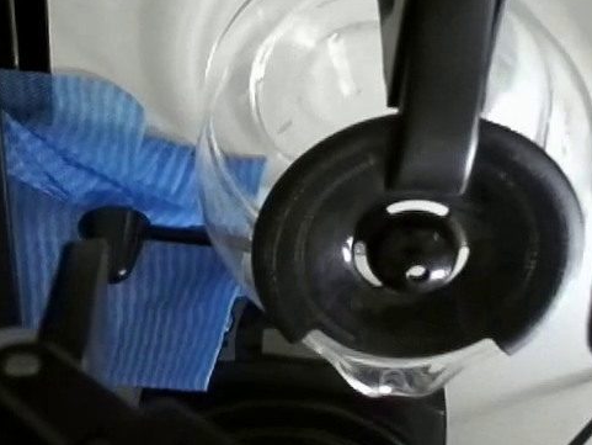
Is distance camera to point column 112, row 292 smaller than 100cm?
Yes
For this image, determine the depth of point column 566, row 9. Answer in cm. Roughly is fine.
Looks like 40cm.
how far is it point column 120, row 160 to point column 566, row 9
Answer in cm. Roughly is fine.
approx 21cm
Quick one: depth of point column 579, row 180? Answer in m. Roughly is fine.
Roughly 0.44m.
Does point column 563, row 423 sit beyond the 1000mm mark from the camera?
No
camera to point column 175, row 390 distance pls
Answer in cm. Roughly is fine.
Approximately 46cm.
